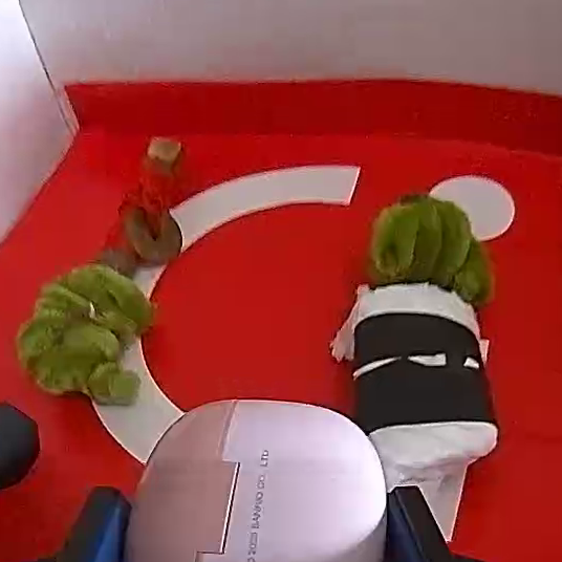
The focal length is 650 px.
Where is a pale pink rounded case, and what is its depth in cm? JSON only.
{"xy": [258, 504], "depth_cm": 9.1}
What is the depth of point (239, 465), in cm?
9.6
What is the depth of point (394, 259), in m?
0.16
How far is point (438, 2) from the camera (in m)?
0.17
